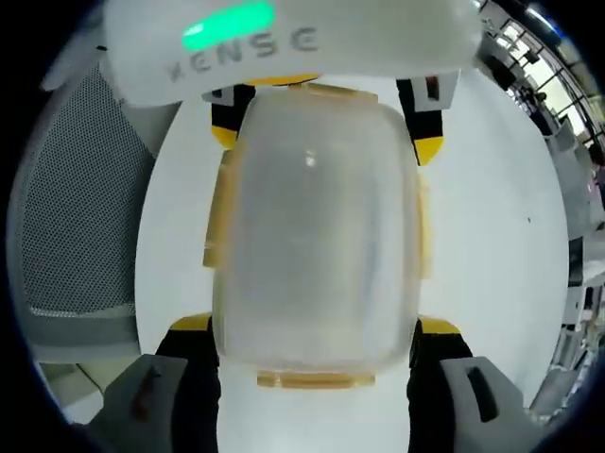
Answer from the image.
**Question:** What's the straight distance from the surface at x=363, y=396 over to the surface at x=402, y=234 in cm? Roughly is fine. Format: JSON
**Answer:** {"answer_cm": 17}

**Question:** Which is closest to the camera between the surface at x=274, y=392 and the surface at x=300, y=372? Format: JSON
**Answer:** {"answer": "surface at x=300, y=372"}

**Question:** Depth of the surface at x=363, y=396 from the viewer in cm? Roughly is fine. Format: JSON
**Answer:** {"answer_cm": 14}

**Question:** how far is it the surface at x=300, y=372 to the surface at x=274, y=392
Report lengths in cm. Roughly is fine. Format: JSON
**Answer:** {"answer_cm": 11}

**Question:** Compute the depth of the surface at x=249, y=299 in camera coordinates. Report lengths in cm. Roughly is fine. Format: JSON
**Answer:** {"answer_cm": 8}

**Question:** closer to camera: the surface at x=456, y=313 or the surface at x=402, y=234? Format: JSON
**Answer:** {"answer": "surface at x=402, y=234"}

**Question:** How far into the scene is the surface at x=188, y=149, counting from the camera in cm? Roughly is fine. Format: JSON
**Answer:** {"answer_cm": 17}

